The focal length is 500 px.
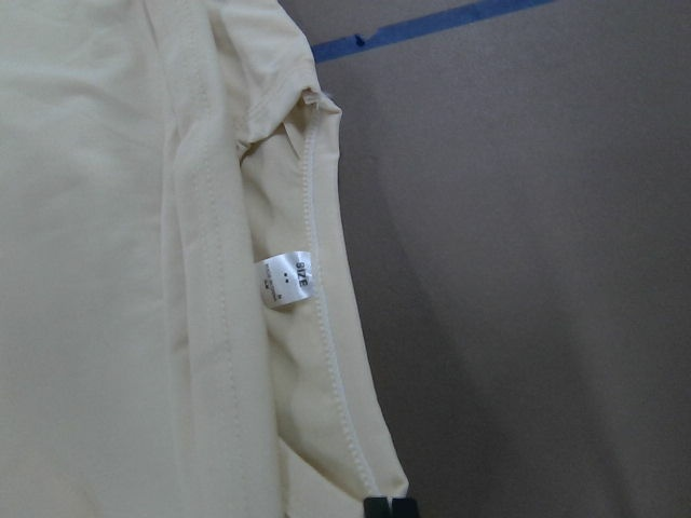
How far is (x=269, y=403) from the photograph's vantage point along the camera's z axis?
179mm

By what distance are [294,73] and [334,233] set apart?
74mm

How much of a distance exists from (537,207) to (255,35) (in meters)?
0.15

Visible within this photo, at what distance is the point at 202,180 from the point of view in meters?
0.21

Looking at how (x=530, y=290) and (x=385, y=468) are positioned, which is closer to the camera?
(x=385, y=468)

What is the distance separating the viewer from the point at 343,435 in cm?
17.1

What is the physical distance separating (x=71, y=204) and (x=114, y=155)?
32mm

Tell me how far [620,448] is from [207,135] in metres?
0.21

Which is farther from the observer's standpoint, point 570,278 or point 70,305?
point 70,305

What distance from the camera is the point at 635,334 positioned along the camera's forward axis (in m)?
0.21

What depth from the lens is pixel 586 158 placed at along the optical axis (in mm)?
222

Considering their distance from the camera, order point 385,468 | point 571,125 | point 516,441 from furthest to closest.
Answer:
point 571,125 → point 516,441 → point 385,468

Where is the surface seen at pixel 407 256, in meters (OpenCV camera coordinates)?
(0.027, -0.001, 0.223)

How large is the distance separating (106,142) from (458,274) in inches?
7.23

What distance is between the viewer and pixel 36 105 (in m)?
0.26

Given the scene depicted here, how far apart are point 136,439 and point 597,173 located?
0.23 metres

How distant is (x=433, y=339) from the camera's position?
215 mm

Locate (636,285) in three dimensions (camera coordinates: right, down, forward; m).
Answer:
(0.122, 0.012, 0.210)

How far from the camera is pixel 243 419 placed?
0.577ft

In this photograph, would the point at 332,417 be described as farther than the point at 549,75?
No

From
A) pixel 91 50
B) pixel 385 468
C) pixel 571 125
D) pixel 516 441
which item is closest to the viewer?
pixel 385 468

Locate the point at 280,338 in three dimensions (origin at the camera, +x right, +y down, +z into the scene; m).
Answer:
(-0.027, 0.032, 0.198)

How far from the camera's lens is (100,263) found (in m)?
0.24
